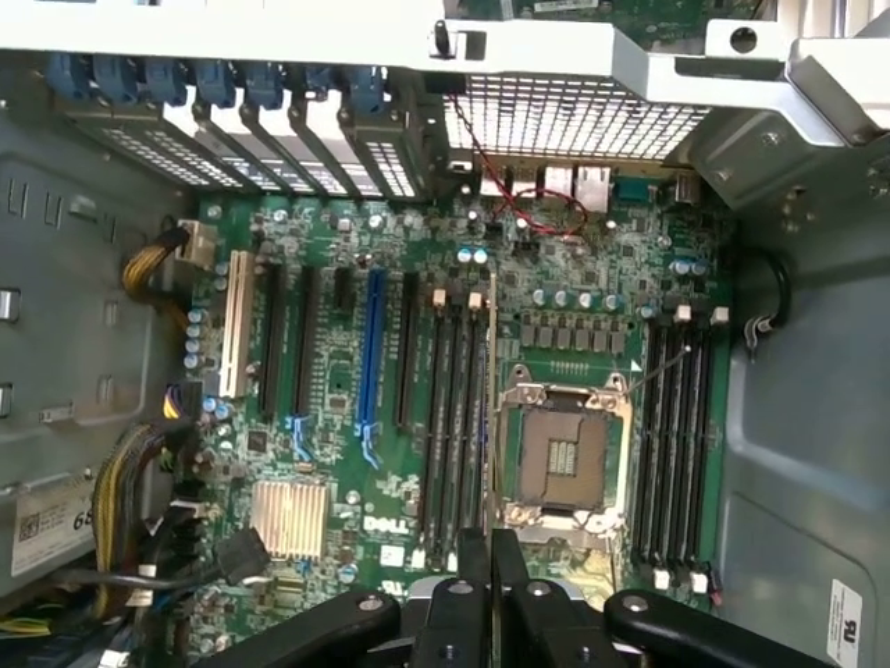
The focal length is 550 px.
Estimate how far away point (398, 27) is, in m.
0.176
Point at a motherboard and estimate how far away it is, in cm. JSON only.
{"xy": [419, 375], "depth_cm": 32.6}
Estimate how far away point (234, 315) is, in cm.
32.0
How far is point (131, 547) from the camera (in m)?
0.260
